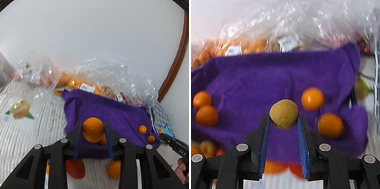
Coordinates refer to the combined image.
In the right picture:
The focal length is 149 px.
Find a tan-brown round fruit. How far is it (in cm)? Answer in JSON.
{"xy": [283, 114], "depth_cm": 11.7}
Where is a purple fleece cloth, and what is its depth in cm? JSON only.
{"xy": [256, 81], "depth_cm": 30.5}
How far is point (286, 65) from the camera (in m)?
0.32
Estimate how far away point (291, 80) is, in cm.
28.4
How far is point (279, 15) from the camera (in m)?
0.38
